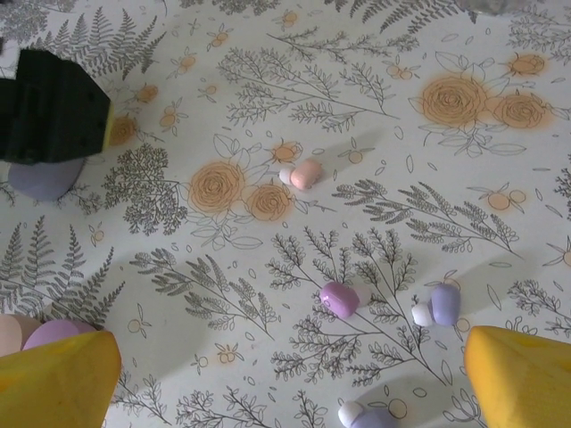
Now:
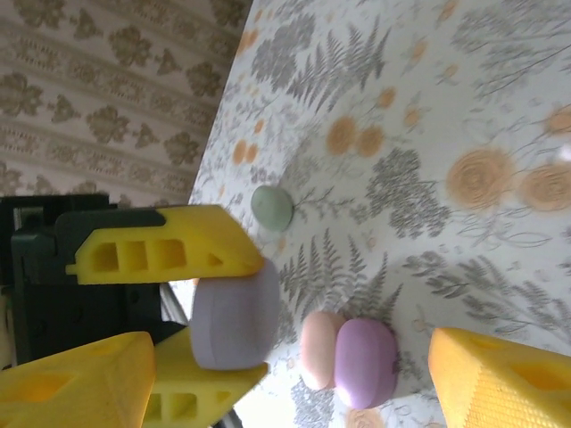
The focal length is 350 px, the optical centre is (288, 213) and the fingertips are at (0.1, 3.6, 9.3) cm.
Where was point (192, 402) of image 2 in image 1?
out of view
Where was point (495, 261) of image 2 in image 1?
[218, 260]
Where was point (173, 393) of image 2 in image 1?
out of view
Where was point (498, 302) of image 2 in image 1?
[216, 298]
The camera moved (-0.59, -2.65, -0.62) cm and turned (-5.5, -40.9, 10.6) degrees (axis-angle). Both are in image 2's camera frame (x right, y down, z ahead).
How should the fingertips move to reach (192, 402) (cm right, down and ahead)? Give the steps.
In image 1: out of view, so can't triangulate
Depth ≈ 12.7 cm
Right of the camera = (x − centre x) × depth / focal length = (192 − 288) × 12.7 / 350 = -3.5 cm
Down from the camera = (y − centre y) × depth / focal length = (402 − 213) × 12.7 / 350 = 6.9 cm
Offset = (right, down, depth) − fingertips = (-3.5, 6.9, 12.7) − (0.1, 3.6, 9.3) = (-3.6, 3.3, 3.4) cm
Would closing now pinch that exact spot? no
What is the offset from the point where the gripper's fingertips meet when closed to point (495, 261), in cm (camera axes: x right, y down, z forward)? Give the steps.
In image 1: (218, 260)
Lens distortion: small
Without the rotation = (218, 260) rotated by (5.5, 40.9, -10.6) degrees = (493, 216)
Shift in y = 216 − 261 = -45 px
Pixels from centre = 216 − 213 = 3 px
Depth = (focal length × move down − pixels from centre × move ahead) / shift = (350 × (-2.65) − 3 × (-0.62)) / (-45) = (-927.5 − (-1.86)) / (-45) = -925.64 / (-45) = 20.6 cm
Right of the camera ≈ 12.4 cm
Down from the camera ≈ 2.9 cm
Offset = (right, down, depth) − fingertips = (12.4, 2.9, 20.6) − (0.1, 3.6, 9.3) = (12.3, -0.7, 11.3) cm
Would closing now pinch that exact spot? no
